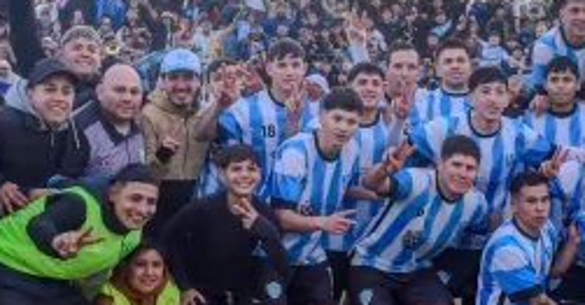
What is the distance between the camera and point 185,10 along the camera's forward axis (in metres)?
21.1

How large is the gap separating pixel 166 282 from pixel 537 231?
211 centimetres

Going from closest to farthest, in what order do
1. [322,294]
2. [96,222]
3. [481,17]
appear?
1. [96,222]
2. [322,294]
3. [481,17]

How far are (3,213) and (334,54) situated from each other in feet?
45.3

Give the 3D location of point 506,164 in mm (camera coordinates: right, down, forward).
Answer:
(1315, 71, 7582)

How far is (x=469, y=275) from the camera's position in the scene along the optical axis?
7.64 metres

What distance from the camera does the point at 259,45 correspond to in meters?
19.7

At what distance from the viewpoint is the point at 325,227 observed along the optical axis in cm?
670

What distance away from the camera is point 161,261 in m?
6.64

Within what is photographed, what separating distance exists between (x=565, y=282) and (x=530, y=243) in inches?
27.9

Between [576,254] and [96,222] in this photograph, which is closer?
[96,222]

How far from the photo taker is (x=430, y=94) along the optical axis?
8.49 meters

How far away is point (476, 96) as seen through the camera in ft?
24.6

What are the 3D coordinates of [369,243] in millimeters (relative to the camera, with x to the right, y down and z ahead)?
(458, 540, 7359)

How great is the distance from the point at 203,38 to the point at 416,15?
4.27 metres

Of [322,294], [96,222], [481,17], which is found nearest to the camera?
[96,222]

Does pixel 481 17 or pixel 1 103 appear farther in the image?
pixel 481 17

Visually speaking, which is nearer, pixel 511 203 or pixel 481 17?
pixel 511 203

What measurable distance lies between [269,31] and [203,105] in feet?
42.8

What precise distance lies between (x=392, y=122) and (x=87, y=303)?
2.68 metres

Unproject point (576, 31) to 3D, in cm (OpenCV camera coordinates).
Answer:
(190, -81, 830)

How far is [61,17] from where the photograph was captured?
1995 cm

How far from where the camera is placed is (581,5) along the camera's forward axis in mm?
8266
